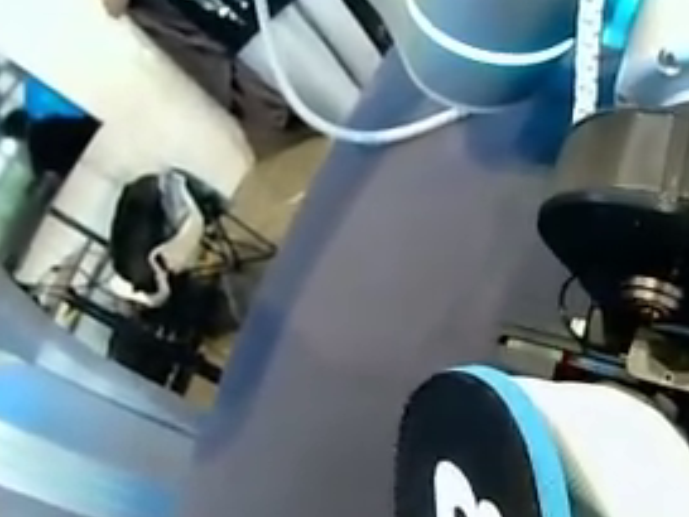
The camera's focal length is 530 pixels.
how far away is point [99, 109] from the camera in this shot
No need to be exact. Reply in plain English.
Depth: 2.7 meters.
distance from camera to point [253, 107]? No need to be exact. Reply in plain English.
About 3.1 meters.
which is nearer, point [235, 97] or point [29, 470]
Reply in plain English.
Pretty sure it's point [29, 470].
Distance of point [304, 23] from the lens? No need to be exact. Reply in plain English.
It's about 1.5 meters away.
Taking 0.19 meters as the threshold, is point [263, 513] beyond it from the camera? Reply YES or NO.
YES
Tell me if point [326, 298] is beyond 0.3 meters from the camera. Reply YES or NO.
YES
What distance is there between point [326, 298] and point [29, 470]? No need to be exact. Reply in plain English.
Looks like 0.5 meters.
